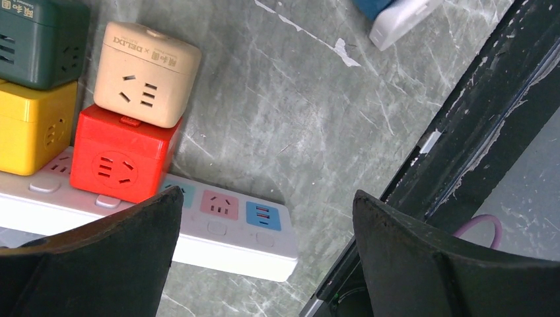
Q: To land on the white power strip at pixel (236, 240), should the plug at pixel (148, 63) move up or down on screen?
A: down
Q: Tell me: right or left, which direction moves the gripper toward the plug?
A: left
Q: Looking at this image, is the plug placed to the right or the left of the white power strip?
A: left
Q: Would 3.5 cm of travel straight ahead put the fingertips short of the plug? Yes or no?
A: yes
